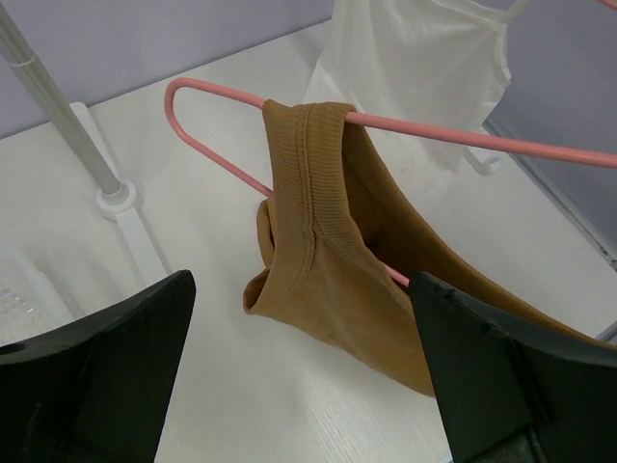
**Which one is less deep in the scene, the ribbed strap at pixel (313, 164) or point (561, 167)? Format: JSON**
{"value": "ribbed strap at pixel (313, 164)"}

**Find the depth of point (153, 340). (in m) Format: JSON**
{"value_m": 0.112}

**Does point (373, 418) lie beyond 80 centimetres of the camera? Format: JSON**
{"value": false}

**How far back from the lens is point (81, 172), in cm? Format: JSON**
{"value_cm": 55.9}

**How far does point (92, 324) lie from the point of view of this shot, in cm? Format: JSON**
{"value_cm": 9.2}

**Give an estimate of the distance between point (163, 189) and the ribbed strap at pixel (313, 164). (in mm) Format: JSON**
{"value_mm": 453}

